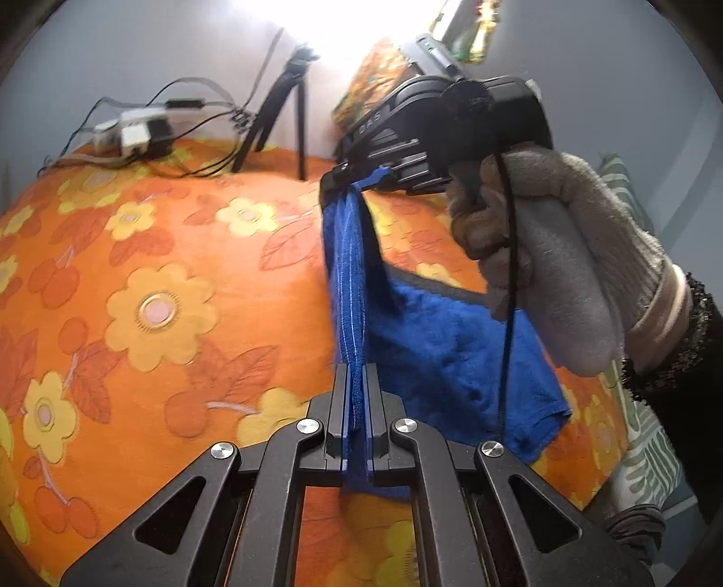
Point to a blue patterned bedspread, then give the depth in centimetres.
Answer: no blue patterned bedspread in view
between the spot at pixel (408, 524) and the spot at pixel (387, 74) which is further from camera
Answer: spot at pixel (387, 74)
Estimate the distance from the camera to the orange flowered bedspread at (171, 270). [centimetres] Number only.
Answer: 21.0
